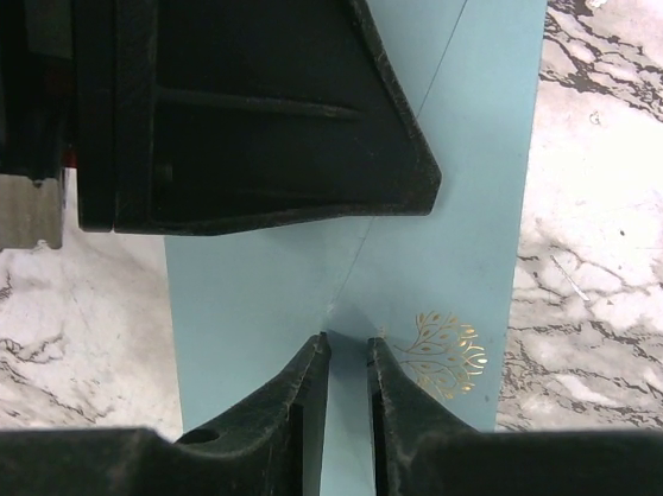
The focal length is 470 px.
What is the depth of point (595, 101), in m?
0.125
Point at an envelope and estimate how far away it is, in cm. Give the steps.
Location: (424, 284)
Edges: (166, 252), (509, 293)
Size in the image = √((509 - 166)² + (293 - 252)²) = 345 px
True size ≈ 11.1 cm
Distance from the camera = focal length · true size / size in the image = 470 · 11.1 / 345 = 15.1 cm
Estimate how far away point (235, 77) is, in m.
0.085
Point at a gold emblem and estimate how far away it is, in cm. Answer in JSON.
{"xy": [442, 358], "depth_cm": 15.1}
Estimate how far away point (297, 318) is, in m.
0.153
